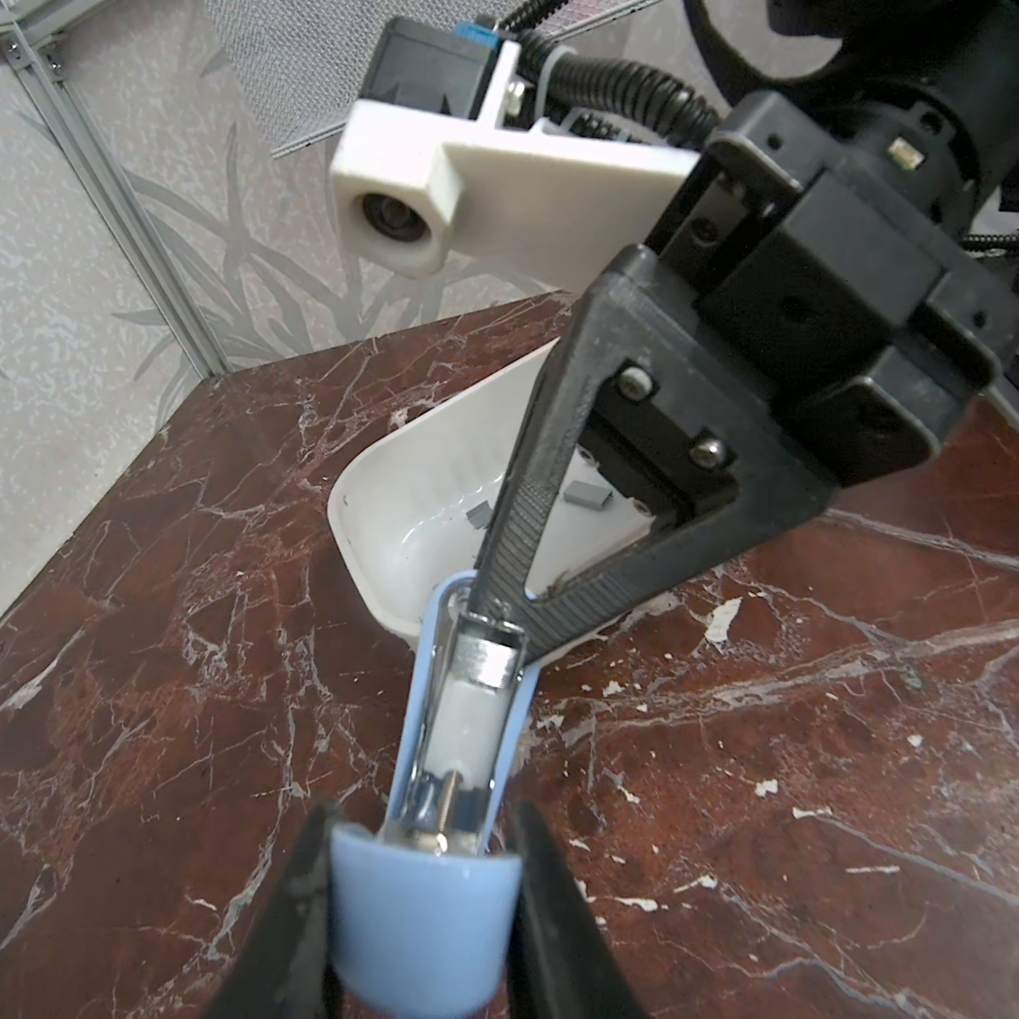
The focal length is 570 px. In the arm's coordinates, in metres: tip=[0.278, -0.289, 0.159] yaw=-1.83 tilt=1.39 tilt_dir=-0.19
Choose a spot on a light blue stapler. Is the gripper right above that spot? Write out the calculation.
Light blue stapler: pixel (425, 918)
Going straight down, the gripper lands at: (428, 843)
Error right in the picture: about 0.007 m
Error up in the picture: about -0.018 m
Picture right, in the arm's axes = (cos(yaw), sin(yaw)) = (cos(-1.83), sin(-1.83)) = (-0.256, -0.967)
Picture up, in the arm's axes = (-sin(yaw), cos(yaw)) = (0.967, -0.256)
Move = error right * picture right + error up * picture up = 0.007 * (-0.256, -0.967) + (-0.018) * (0.967, -0.256) = (-0.019, -0.002) m
Target = tip + move = (0.278, -0.289) + (-0.019, -0.002) = (0.259, -0.291) m
Distance to move = sqrt((-0.019)^2 + (-0.002)^2) = 0.019 m
Lined up (within 0.02 m)? 0.019 < 0.02, so yes
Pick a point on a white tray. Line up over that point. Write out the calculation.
White tray: pixel (391, 493)
Going straight down, the gripper lands at: (428, 843)
Error right in the picture: about -0.060 m
Error up in the picture: about 0.250 m
Picture right, in the arm's axes = (cos(yaw), sin(yaw)) = (cos(-1.83), sin(-1.83)) = (-0.256, -0.967)
Picture up, in the arm's axes = (-sin(yaw), cos(yaw)) = (0.967, -0.256)
Move = error right * picture right + error up * picture up = -0.060 * (-0.256, -0.967) + 0.250 * (0.967, -0.256) = (0.257, -0.006) m
Target = tip + move = (0.278, -0.289) + (0.257, -0.006) = (0.535, -0.295) m
Distance to move = sqrt(0.257^2 + (-0.006)^2) = 0.257 m
Lined up to begin with (within 0.02 m)? 0.257 >= 0.02, so no
